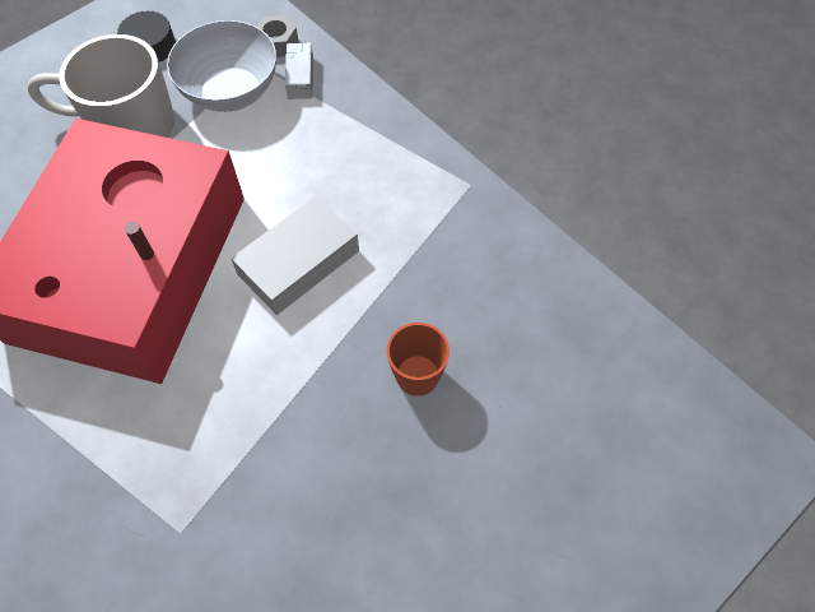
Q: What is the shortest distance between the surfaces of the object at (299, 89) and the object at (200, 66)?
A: About 1.2cm
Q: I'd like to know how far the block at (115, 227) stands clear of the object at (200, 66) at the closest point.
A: About 7.0cm
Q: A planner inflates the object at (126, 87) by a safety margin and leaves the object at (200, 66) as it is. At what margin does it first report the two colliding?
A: About 0.6cm
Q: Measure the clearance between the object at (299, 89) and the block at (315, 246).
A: About 14.0cm
